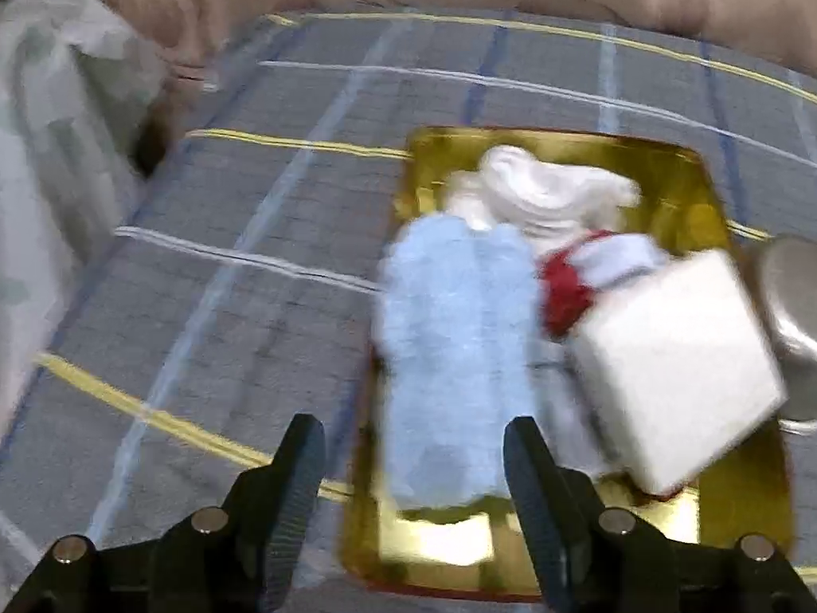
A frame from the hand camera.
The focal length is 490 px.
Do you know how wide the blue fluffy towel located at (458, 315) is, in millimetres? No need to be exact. about 57 mm
